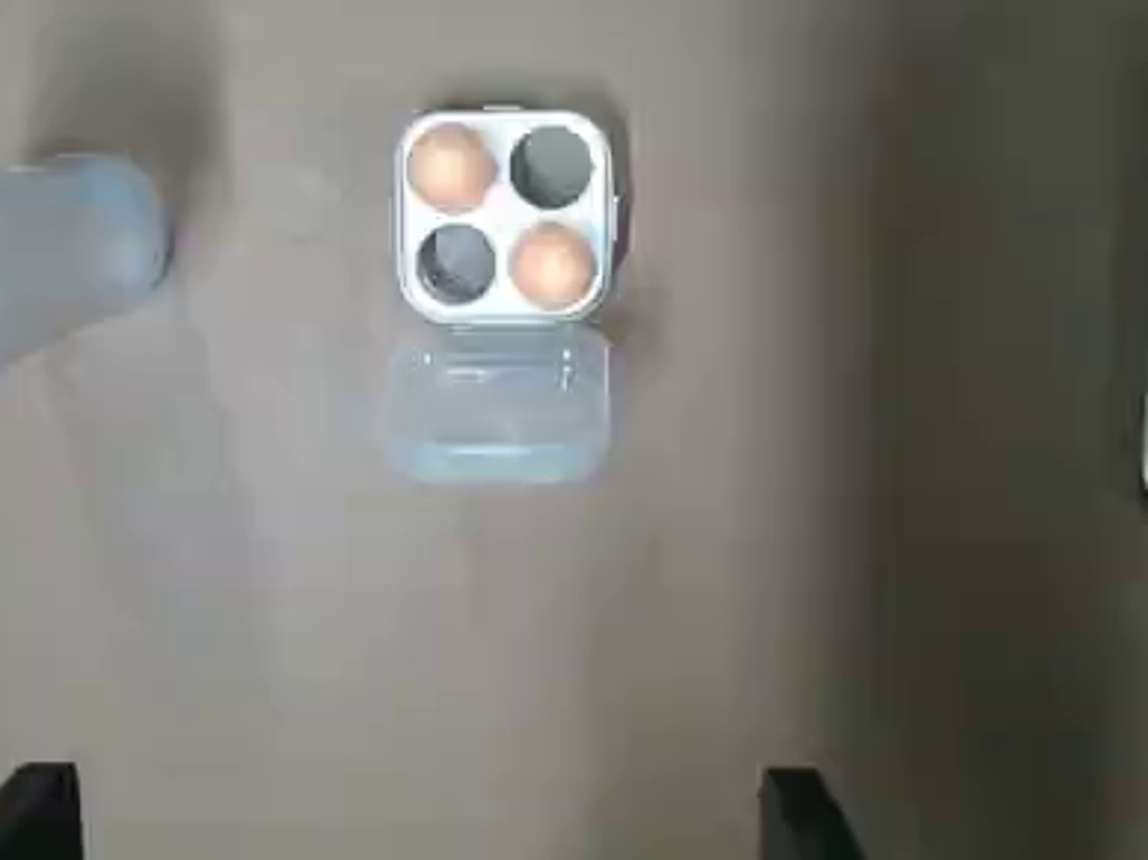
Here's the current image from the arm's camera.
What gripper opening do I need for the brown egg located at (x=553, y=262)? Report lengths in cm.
4.0 centimeters.
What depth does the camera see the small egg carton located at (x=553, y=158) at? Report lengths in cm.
55.8 centimeters.
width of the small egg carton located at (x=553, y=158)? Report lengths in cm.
10.7 centimeters.
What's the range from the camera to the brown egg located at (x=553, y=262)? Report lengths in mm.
550 millimeters.
